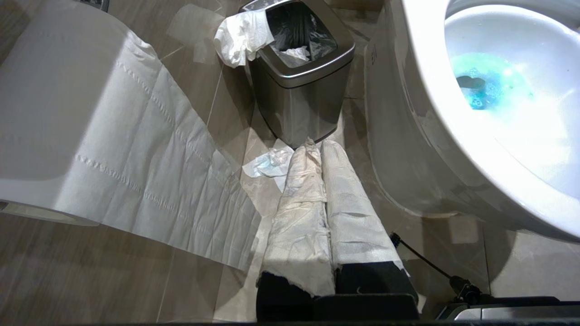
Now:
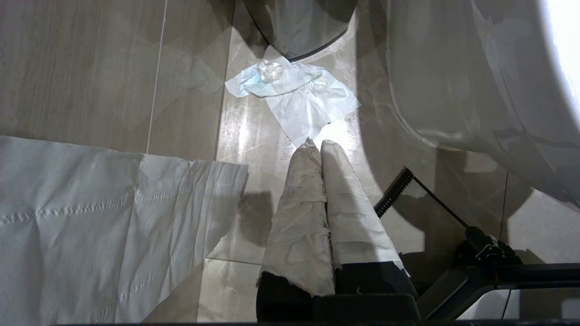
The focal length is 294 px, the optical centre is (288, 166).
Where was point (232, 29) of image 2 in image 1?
[250, 129]
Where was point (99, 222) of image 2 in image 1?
[195, 170]
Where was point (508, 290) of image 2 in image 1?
[479, 309]
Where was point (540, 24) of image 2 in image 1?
[426, 98]
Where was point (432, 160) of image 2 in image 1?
[416, 227]
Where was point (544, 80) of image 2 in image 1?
[436, 125]
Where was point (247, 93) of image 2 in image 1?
[259, 174]
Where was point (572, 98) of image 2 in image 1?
[449, 131]
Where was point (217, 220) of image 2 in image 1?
[237, 240]
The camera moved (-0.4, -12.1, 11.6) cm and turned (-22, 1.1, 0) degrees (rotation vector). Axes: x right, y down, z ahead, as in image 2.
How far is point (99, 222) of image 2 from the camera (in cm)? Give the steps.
In image 1: (195, 170)
Lens distortion: small
With the camera's turn undone = (195, 170) rotated by (22, -1.1, 0) degrees = (182, 51)
Parallax in y = 51 - 222 = -171 px
Pixels from centre = 51 - 166 = -115 px
Depth = (focal length * move down - pixels from centre * move ahead) / parallax = (294 * (-12.1) - (-115) * 11.6) / (-171) = (-3557.4 - (-1334)) / (-171) = -2223.4 / (-171) = 13.0 cm
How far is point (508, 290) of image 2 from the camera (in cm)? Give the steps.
In image 1: (479, 309)
Lens distortion: small
With the camera's turn undone = (479, 309) rotated by (22, -1.1, 0) degrees = (453, 185)
Parallax in y = 185 - 290 = -105 px
Pixels from centre = 185 - 166 = 19 px
Depth = (focal length * move down - pixels from centre * move ahead) / parallax = (294 * (-12.1) - 19 * 11.6) / (-105) = (-3557.4 - 220.4) / (-105) = -3777.8 / (-105) = 36.0 cm
